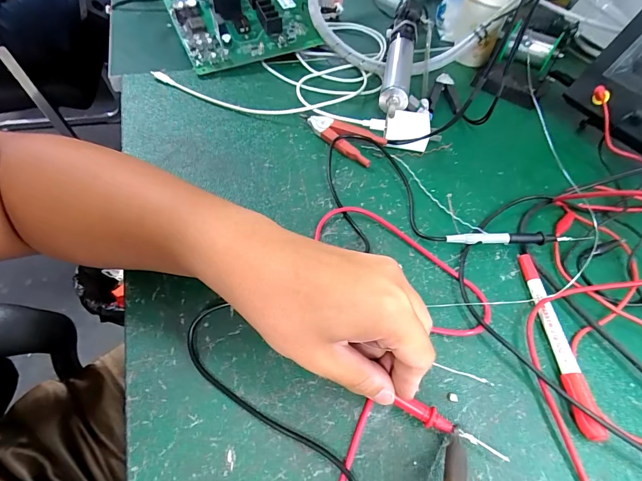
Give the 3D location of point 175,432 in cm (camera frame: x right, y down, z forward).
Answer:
(-8.7, 11.5, 21.2)

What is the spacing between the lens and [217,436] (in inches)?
8.36

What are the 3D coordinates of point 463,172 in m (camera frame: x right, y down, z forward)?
(0.151, -0.072, 0.374)

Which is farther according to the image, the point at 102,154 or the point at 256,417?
the point at 102,154

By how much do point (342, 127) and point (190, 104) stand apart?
18.0 cm

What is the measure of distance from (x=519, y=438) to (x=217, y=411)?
0.626ft

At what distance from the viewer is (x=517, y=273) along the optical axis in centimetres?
30.0

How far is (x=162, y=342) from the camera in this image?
24.2 centimetres

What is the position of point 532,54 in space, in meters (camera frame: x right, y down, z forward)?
(0.255, -0.224, 0.427)

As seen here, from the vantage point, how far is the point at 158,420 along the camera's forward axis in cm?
21.5

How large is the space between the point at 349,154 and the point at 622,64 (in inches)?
12.27

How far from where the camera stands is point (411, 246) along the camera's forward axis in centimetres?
30.8

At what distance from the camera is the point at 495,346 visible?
0.260m

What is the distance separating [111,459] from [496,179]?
50.4cm

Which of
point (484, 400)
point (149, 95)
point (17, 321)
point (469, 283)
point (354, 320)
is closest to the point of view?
point (354, 320)

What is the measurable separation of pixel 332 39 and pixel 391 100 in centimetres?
15.3

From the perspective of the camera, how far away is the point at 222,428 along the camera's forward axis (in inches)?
8.46

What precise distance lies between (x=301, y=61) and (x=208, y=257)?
15.51 inches

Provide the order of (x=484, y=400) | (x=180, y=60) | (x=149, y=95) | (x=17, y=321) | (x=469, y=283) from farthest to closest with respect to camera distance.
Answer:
(x=180, y=60) > (x=149, y=95) > (x=17, y=321) > (x=469, y=283) > (x=484, y=400)

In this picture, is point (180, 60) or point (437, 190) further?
point (180, 60)

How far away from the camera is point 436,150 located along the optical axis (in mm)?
393

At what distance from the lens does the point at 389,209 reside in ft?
1.095

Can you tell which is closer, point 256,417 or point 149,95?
point 256,417
